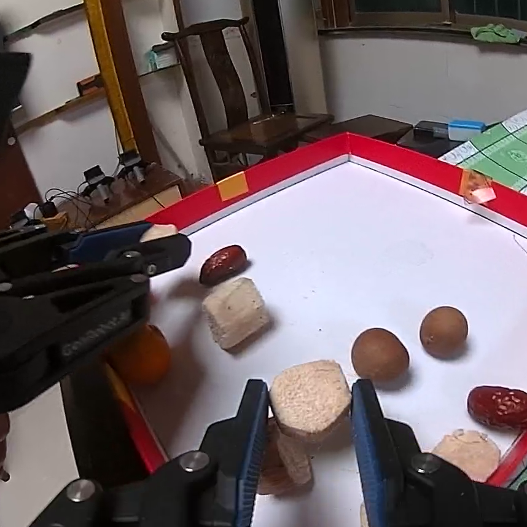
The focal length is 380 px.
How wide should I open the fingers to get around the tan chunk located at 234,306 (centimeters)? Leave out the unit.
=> 2.8
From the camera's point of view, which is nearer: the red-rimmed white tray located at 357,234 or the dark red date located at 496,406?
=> dark red date
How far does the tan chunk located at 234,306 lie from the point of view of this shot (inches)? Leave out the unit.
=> 6.7
